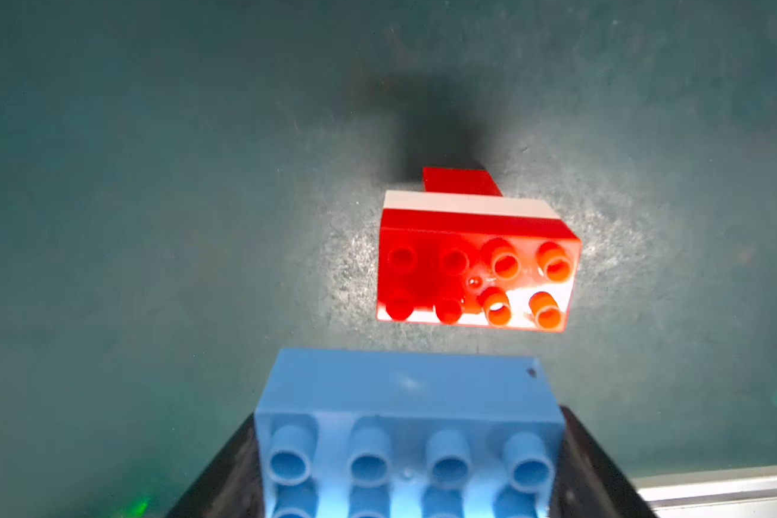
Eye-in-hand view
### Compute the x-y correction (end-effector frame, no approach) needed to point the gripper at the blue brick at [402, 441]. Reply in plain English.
Jog 0.000m to the left and 0.016m up.

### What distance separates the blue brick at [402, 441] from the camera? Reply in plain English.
It's 0.078m away.

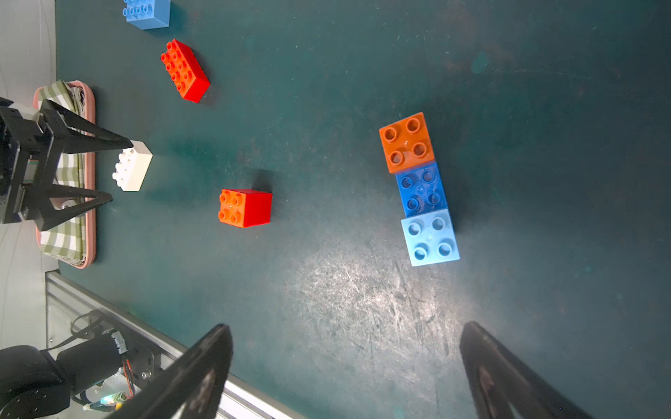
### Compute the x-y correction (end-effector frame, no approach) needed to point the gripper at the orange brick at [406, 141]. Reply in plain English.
Jog 0.047m to the right and 0.052m up.

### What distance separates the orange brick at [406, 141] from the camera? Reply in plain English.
It's 0.164m away.

